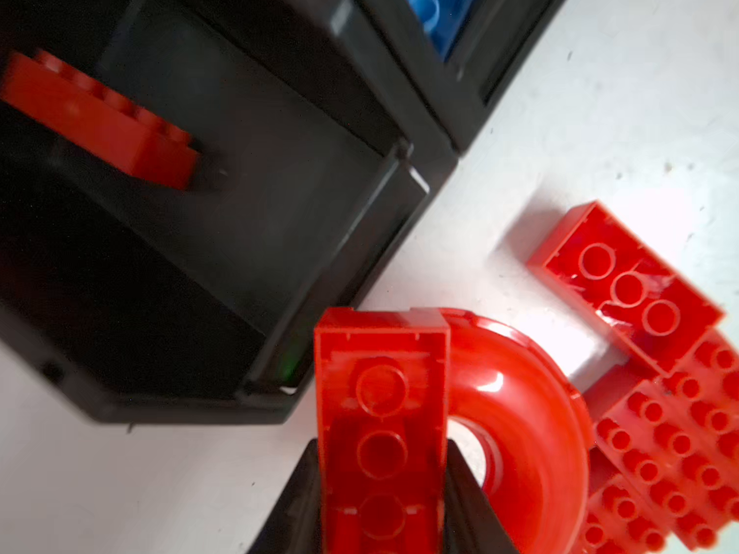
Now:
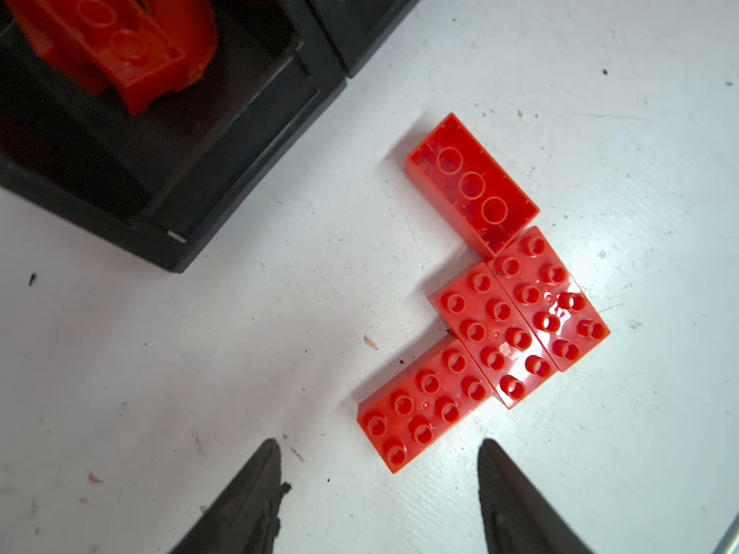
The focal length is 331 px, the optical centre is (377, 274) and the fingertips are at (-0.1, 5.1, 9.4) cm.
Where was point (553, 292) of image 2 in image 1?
out of view
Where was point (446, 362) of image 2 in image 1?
[610, 507]
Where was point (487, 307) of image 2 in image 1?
[660, 440]
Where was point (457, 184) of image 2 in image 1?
[608, 289]
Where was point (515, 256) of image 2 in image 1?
[693, 375]
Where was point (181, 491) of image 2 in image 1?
out of view
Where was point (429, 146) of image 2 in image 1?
[569, 246]
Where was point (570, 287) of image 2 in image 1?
out of view
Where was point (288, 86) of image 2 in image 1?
[392, 195]
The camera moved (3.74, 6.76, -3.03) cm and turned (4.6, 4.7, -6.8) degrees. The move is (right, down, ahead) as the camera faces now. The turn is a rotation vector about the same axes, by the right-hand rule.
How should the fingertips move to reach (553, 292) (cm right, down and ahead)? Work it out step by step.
Match in image 1: out of view, so can't triangulate
Depth by eye ≈ 16.4 cm
Right of the camera = (x - centre x) × depth / focal length = (553 - 377) × 16.4 / 331 = 8.7 cm
Down from the camera = (y - centre y) × depth / focal length = (292 - 274) × 16.4 / 331 = 0.9 cm
From the fingertips = (right, down, depth) - fingertips = (8.7, 0.9, 16.4) - (-0.1, 5.1, 9.4) = (8.8, -4.2, 7.0) cm
Between the fingers? no
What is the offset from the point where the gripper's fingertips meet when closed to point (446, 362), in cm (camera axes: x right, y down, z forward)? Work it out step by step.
Match in image 1: (610, 507)
Lens distortion: small
Without the rotation = (610, 507) rotated by (-4.6, -4.7, 6.8) degrees = (554, 561)
Parallax in y = 561 - 362 = 199 px
Pixels from centre = 561 - 274 = 287 px
Depth = (focal length × move down - pixels from centre × move ahead) / parallax = (331 × 6.76 - 287 × (-3.03)) / 199 = (2237.56 - (-869.61)) / 199 = 3107.17 / 199 = 15.6 cm
Right of the camera ≈ 3.2 cm
Down from the camera ≈ 3.9 cm
From the fingertips = (right, down, depth) - fingertips = (3.2, 3.9, 15.6) - (-0.1, 5.1, 9.4) = (3.3, -1.2, 6.2) cm
Between the fingers? no
